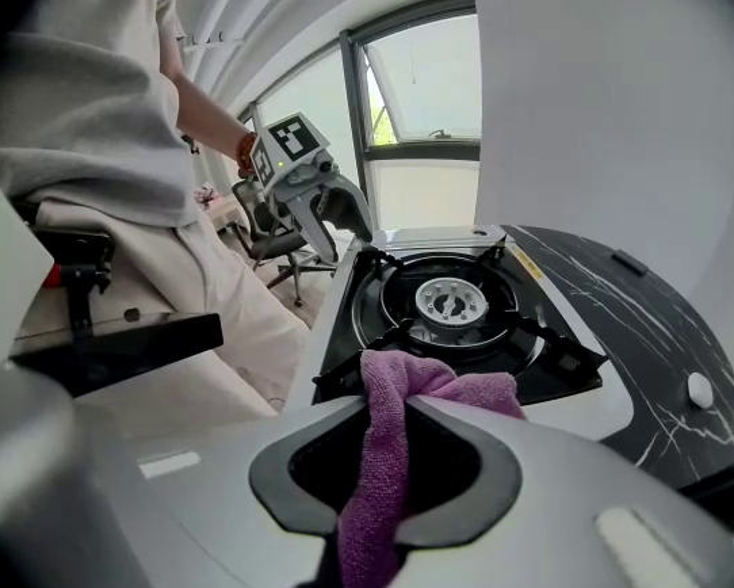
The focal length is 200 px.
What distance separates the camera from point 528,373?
11.4 centimetres

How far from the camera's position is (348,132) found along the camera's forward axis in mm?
1414

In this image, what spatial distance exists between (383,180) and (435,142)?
1.690 feet

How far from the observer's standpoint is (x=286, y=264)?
6.776ft

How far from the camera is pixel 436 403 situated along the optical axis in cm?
9.0

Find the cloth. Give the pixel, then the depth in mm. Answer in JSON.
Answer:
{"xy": [386, 469], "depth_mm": 73}

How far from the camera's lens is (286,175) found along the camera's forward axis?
237mm

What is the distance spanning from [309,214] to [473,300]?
0.723 ft

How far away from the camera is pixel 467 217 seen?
115.3cm

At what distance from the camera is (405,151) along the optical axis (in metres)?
1.137

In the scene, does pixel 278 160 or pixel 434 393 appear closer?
pixel 434 393

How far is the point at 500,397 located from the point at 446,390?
1.30 inches

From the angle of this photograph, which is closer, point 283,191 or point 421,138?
point 283,191

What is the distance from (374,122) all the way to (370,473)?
1.792 metres

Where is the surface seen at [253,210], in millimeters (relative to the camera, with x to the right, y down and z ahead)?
(-1011, -733, 1648)

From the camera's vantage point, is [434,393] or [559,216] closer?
[434,393]

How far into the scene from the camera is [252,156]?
0.796ft

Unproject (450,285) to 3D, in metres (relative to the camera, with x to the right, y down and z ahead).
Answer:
(0.088, -0.010, 0.205)
